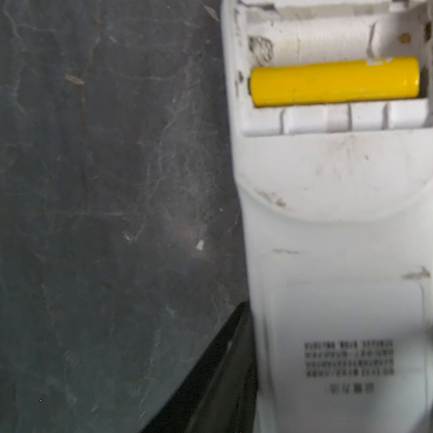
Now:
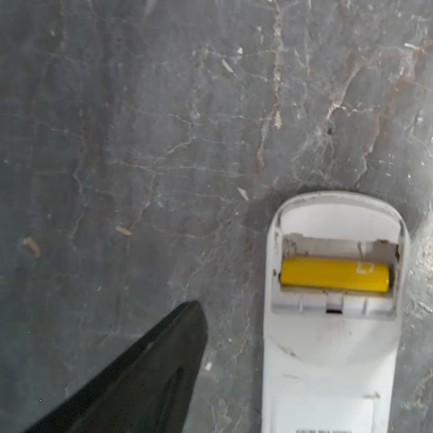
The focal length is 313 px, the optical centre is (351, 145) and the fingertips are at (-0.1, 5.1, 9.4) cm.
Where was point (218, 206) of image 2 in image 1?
[184, 34]
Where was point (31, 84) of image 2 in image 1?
out of view
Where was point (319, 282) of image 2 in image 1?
[312, 96]
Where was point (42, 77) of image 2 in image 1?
out of view
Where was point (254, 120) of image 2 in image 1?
out of view
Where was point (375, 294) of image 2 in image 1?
[399, 99]
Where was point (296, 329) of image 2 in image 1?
[281, 159]
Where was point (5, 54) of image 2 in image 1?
out of view
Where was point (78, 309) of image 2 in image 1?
[39, 186]
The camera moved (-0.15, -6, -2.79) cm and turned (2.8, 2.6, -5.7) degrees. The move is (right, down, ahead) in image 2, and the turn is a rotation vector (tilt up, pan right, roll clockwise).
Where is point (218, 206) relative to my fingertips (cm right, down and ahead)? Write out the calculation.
In image 1: (184, 34)
Lens distortion: small
With the camera's turn undone = (184, 34) rotated by (-2.8, -2.6, 5.7) degrees = (180, 32)
Parallax in y = 32 - 206 = -174 px
Pixels from centre = 32 - 145 = -113 px
Depth = (focal length × move down - pixels from centre × move ahead) / parallax = (313 × (-6) - (-113) × (-2.79)) / (-174) = (-1878 - 315.27) / (-174) = -2193.27 / (-174) = 12.6 cm
Right of the camera ≈ -5.4 cm
Down from the camera ≈ 2.3 cm
From the fingertips = (right, down, depth) - fingertips = (-5.4, 2.3, 12.6) - (-0.1, 5.1, 9.4) = (-5.3, -2.8, 3.2) cm
Is that point where the fingertips would close? no
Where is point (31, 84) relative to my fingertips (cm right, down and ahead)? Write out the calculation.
In image 1: out of view, so can't triangulate
Depth by eye ≈ 12.3 cm
Right of the camera = (x - centre x) × depth / focal length = (31 - 351) × 12.3 / 313 = -12.6 cm
Down from the camera = (y - centre y) × depth / focal length = (84 - 145) × 12.3 / 313 = -2.4 cm
From the fingertips = (right, down, depth) - fingertips = (-12.6, -2.4, 12.3) - (-0.1, 5.1, 9.4) = (-12.5, -7.5, 2.9) cm
Is that point where the fingertips would close? no
